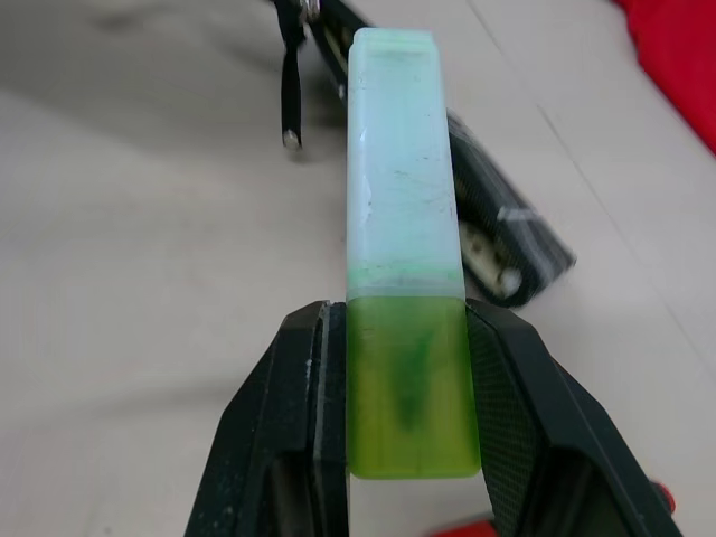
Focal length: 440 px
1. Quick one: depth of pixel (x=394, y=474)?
About 7.9 cm.
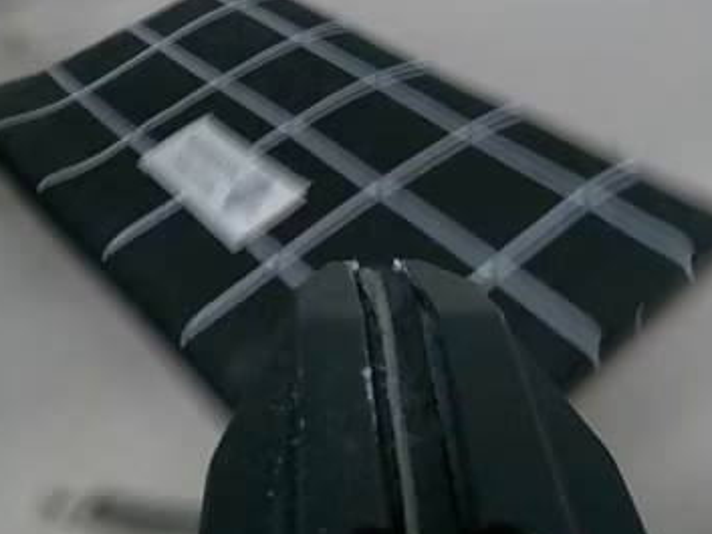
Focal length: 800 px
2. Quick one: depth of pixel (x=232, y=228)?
About 20.3 cm.
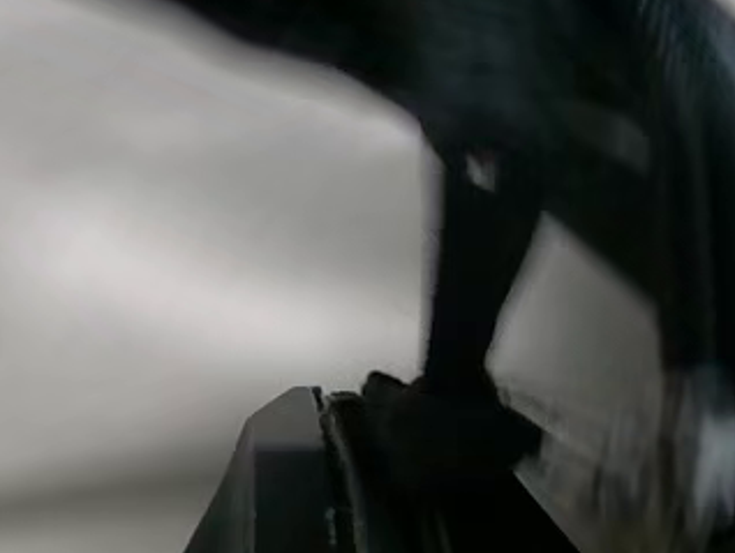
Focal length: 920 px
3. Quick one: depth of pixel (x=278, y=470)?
About 7.1 cm.
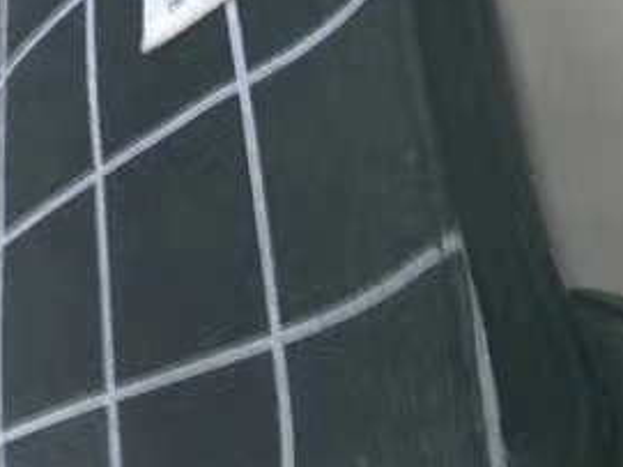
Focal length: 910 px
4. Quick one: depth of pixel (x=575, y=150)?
About 10.1 cm.
